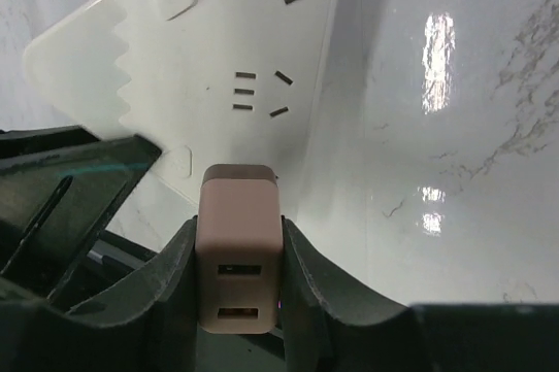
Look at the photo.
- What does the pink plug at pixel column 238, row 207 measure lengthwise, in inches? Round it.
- 2 inches
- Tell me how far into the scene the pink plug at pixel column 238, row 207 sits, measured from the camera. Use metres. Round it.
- 0.12 metres
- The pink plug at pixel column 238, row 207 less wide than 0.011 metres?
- no
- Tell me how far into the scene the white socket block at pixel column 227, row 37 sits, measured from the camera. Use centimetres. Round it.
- 14 centimetres
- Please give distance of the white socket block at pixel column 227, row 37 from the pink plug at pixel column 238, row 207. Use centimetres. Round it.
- 6 centimetres
